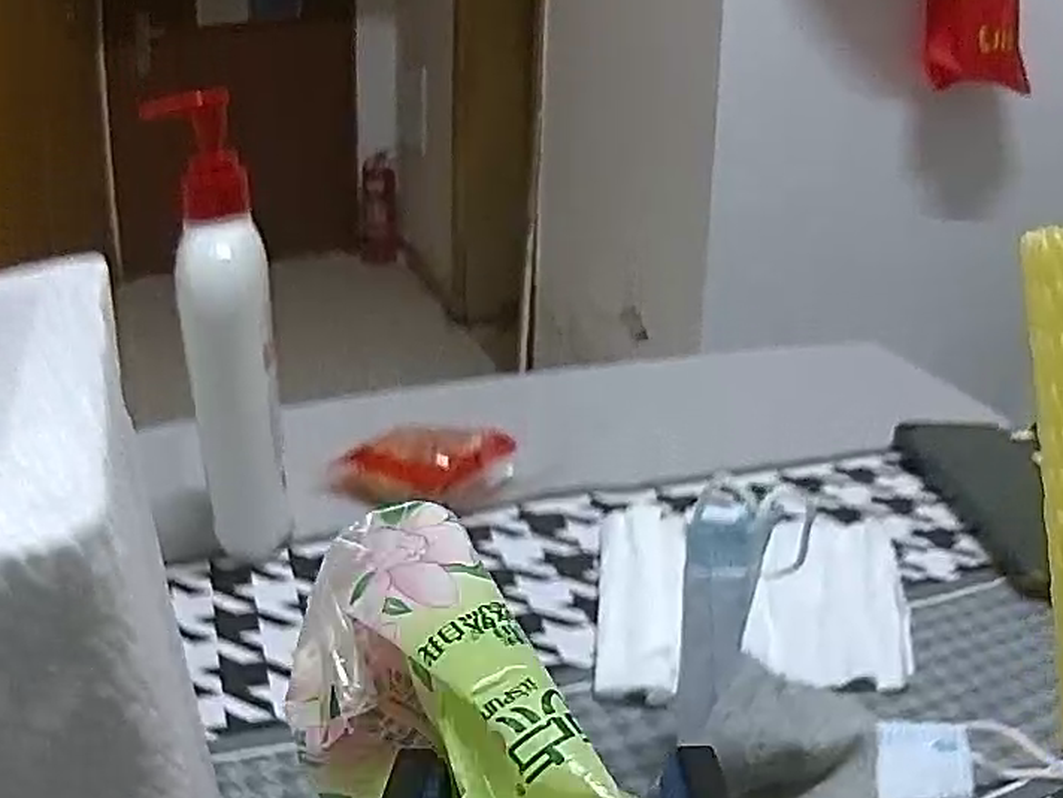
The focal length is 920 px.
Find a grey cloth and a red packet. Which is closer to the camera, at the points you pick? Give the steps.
Grey cloth: pixel (792, 737), depth: about 25.2 cm
Red packet: pixel (427, 461), depth: about 42.8 cm
Comparison: 25.2 < 42.8
Closer to the camera: grey cloth
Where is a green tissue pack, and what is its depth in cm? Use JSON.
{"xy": [500, 737], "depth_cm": 10.9}
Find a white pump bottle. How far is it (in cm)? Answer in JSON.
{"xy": [233, 408], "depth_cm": 35.3}
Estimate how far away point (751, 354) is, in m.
0.626
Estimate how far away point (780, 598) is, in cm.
37.0
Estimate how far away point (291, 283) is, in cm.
339.8
